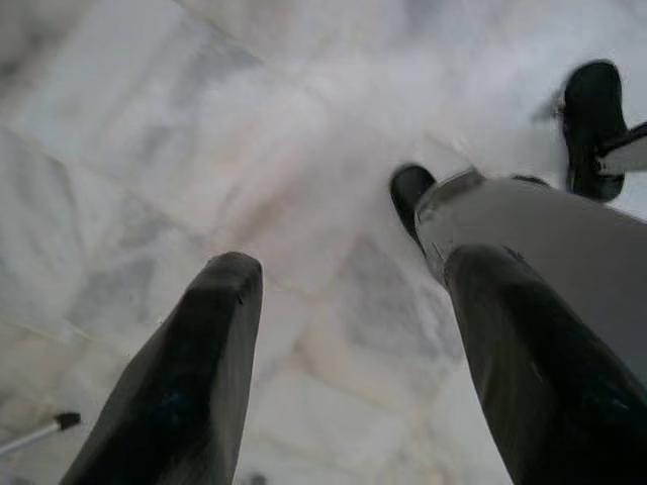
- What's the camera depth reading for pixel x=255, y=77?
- 59.3 cm
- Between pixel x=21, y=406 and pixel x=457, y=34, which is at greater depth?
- pixel x=21, y=406
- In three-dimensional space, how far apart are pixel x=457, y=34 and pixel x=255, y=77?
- 28.8 cm
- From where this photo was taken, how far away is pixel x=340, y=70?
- 58.3 cm
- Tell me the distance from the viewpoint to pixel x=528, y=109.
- 57.8 cm
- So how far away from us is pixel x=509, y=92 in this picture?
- 57.4 cm
